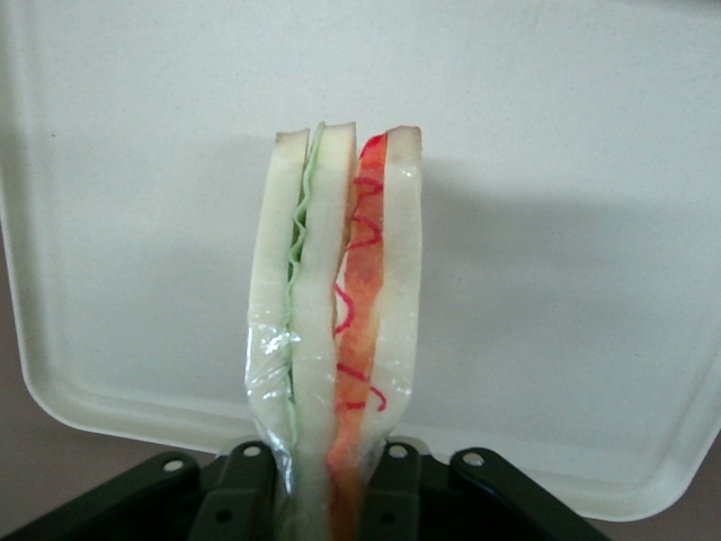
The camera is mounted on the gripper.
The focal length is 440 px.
How far does the camera sit from the sandwich at (338, 338)? No need to be exact. 0.12 m
What's the spatial distance between the surface at (512, 28) and the surface at (518, 238)? No need to be exact. 0.09 m
distance camera the tray at (562, 169)
No need to be exact. 0.20 m
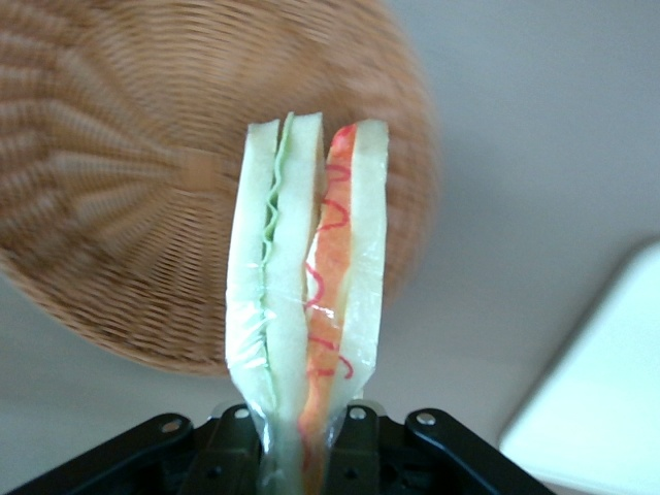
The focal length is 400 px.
How far does the camera sit from the basket at (135, 197)? No need to be exact. 0.29 m
What's the spatial distance between the basket at (135, 197) and the tray at (603, 391)? No need to be exact. 0.44 m
distance camera the tray at (603, 391)
No need to be exact. 0.37 m
